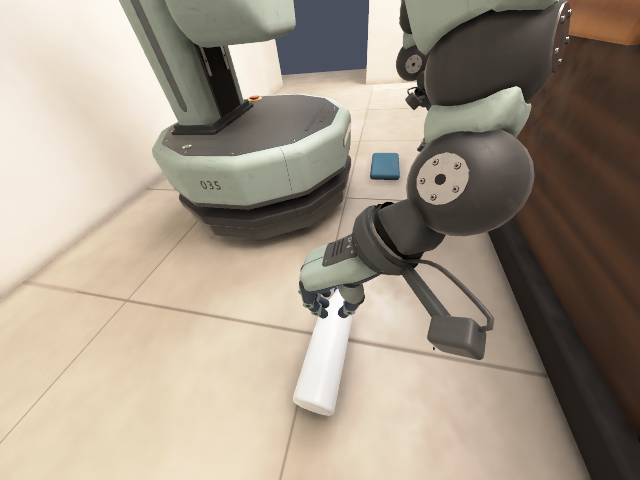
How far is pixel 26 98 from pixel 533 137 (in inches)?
47.65

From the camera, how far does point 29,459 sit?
0.34 m

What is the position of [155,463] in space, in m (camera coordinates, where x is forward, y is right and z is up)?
(0.327, -0.234, -0.318)

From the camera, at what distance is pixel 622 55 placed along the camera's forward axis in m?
0.31

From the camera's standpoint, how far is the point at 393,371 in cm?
38.0

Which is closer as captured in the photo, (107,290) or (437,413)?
(437,413)

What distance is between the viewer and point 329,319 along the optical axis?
393mm

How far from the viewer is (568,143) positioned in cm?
38.7

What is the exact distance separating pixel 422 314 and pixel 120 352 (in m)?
0.59

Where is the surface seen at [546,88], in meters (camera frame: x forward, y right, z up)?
(0.451, 0.444, 0.297)

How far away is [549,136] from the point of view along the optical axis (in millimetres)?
432

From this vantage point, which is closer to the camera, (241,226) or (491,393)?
(491,393)

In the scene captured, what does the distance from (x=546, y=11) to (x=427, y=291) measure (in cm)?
15.4

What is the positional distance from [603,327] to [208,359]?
60.1 cm

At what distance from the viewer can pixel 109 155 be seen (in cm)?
78.3

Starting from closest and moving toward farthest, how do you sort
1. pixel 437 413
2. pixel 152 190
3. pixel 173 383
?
pixel 437 413 → pixel 173 383 → pixel 152 190

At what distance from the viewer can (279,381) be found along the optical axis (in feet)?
1.27

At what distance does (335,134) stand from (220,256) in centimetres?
42.0

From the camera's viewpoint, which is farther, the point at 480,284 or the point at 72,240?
the point at 72,240

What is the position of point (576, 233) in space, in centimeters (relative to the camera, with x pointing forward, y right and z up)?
(35.7, 39.9, 1.0)

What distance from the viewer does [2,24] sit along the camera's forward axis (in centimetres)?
54.4

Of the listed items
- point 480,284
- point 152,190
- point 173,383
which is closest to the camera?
point 173,383

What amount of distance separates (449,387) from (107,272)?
81.4 centimetres
